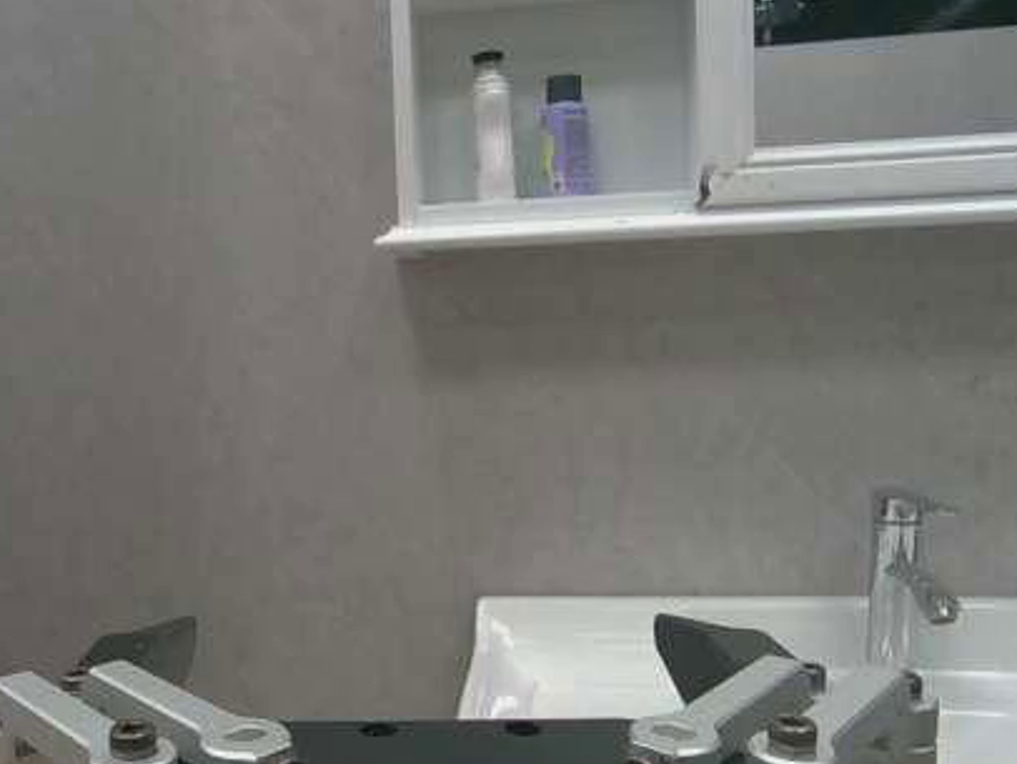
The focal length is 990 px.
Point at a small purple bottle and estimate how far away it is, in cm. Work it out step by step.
Position in the image: (564, 118)
Endpoints: (561, 75), (570, 193)
Apparent span = √((570 - 561)² + (193 - 75)²) = 118 px
True span ≈ 10.8 cm
Depth = focal length · true span / apparent span = 990 · 10.8 / 118 = 90.6 cm
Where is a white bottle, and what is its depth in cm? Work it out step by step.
Position in the image: (492, 93)
Endpoints: (492, 51), (496, 198)
Apparent span = √((496 - 492)² + (198 - 51)²) = 147 px
True span ≈ 13.5 cm
Depth = focal length · true span / apparent span = 990 · 13.5 / 147 = 90.9 cm
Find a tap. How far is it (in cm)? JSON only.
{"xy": [900, 572], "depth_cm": 86.4}
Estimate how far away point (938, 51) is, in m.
0.845
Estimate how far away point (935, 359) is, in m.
0.928
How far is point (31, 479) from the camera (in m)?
1.078
